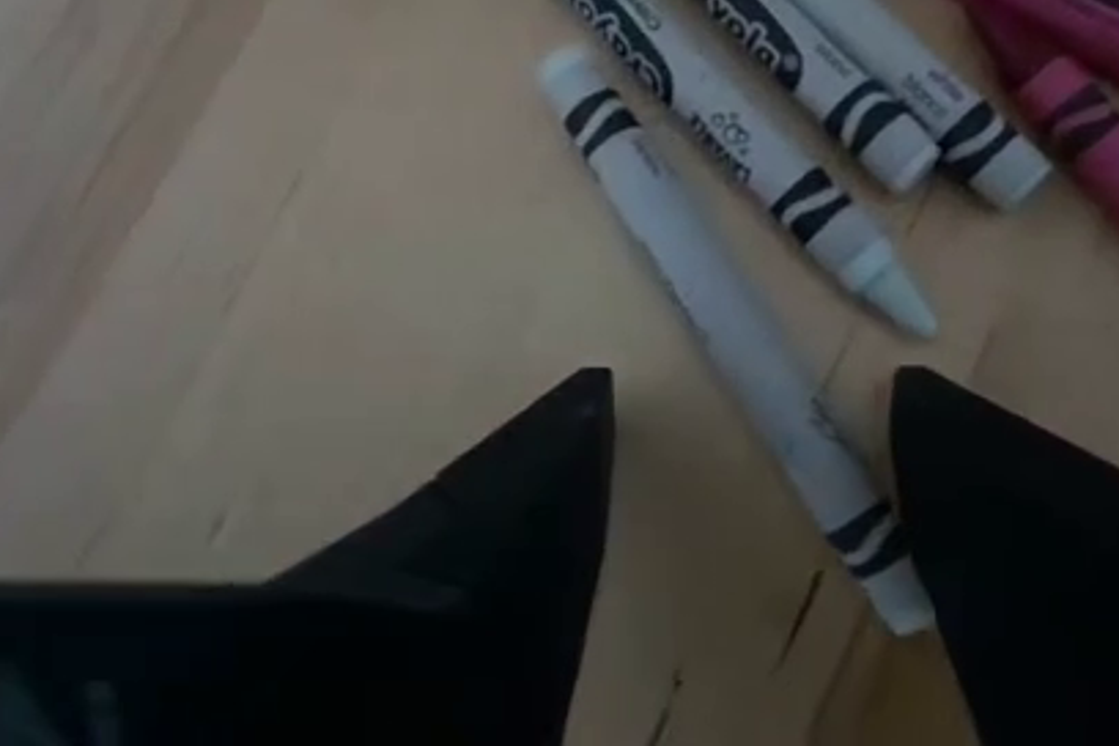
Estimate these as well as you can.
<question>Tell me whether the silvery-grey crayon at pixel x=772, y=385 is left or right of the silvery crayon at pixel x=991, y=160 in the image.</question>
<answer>left</answer>
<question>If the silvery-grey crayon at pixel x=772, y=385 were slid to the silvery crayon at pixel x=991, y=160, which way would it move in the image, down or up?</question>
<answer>up</answer>
